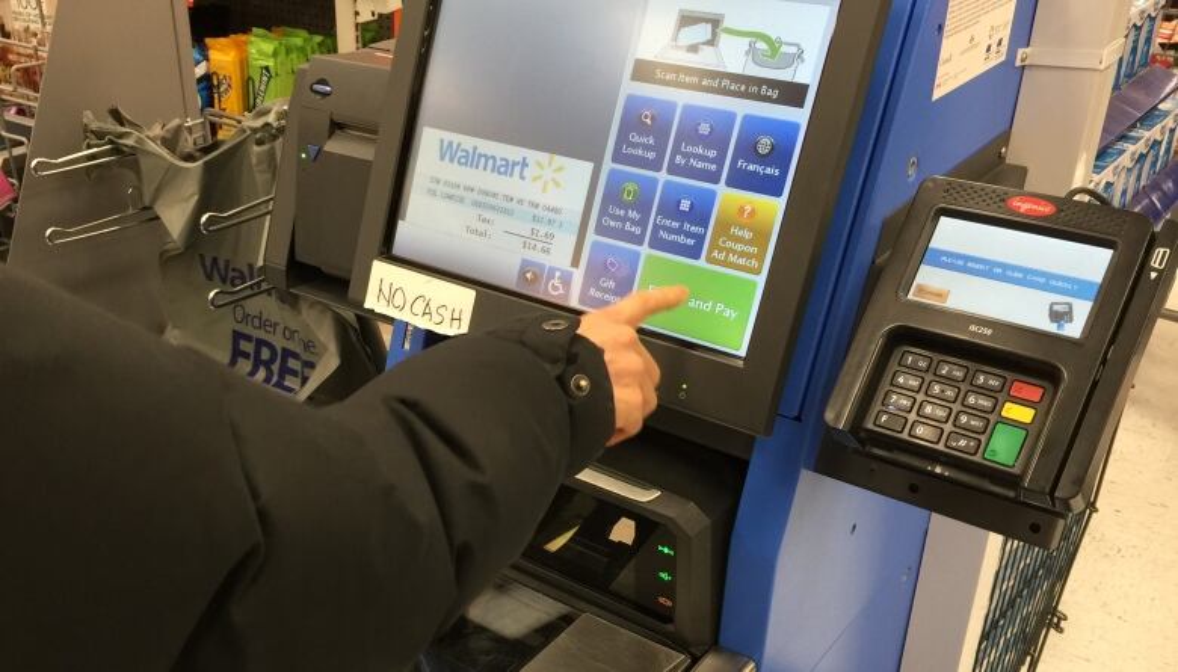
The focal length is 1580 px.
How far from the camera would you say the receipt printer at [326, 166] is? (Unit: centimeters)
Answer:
127.7 cm
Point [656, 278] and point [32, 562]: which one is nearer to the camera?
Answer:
point [32, 562]
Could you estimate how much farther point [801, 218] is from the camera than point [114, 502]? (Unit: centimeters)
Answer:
25.6 cm
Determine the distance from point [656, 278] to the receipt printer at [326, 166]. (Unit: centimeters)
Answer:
34.2 cm
